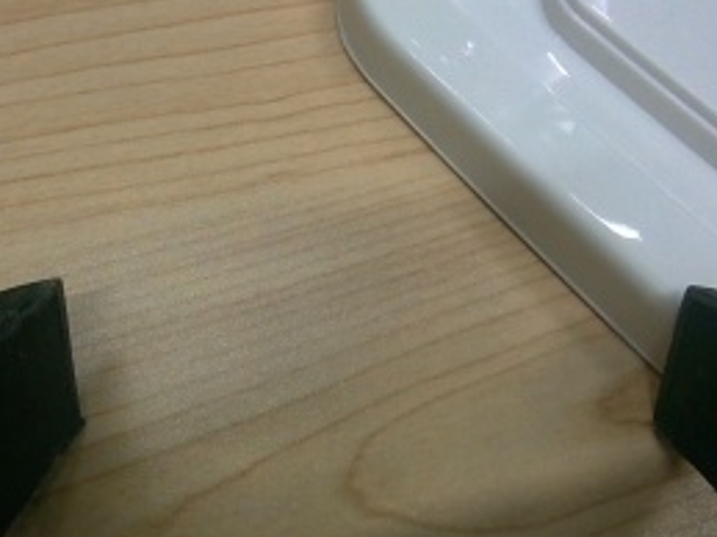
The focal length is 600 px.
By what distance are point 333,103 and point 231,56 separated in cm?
2.6

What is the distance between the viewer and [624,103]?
0.412ft

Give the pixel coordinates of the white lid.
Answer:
(610, 131)

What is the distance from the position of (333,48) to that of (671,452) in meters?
0.101

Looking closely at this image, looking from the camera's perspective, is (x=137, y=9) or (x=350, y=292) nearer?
(x=350, y=292)

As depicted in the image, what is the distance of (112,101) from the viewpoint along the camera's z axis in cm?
12.2

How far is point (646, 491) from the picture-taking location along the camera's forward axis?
96mm

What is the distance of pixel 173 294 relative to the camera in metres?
0.105

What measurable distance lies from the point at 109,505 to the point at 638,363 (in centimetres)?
8.9

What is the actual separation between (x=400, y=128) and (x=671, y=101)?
0.053 meters

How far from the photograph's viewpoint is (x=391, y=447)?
0.315 ft

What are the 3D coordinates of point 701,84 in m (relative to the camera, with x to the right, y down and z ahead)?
(0.069, -0.037, 0.128)

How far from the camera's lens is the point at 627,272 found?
3.94 inches

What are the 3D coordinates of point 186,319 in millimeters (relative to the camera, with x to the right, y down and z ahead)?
(-30, 9, 103)

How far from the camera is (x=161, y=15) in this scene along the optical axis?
13.4 centimetres

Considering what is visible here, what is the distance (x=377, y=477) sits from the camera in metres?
0.094

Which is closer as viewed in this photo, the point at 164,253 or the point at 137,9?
the point at 164,253
